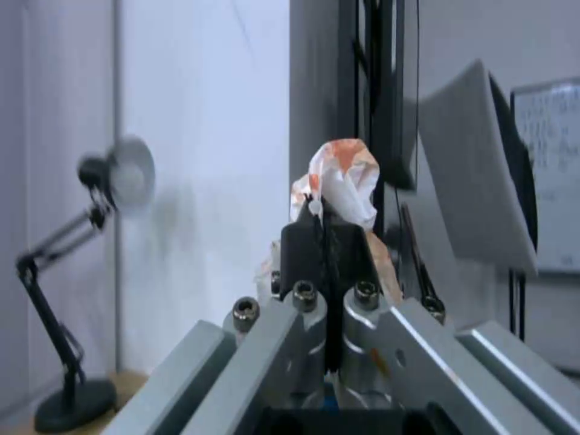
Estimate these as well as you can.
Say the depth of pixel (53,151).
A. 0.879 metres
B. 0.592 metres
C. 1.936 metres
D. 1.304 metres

A

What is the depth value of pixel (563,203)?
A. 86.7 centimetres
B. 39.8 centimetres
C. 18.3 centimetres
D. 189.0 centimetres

D

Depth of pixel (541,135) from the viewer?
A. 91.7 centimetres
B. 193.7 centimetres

B

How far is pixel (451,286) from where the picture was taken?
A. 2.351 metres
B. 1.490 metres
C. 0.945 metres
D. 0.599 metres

A

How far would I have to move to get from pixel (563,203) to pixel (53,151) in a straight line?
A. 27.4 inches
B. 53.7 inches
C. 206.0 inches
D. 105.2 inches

D

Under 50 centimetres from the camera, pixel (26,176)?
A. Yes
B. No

B

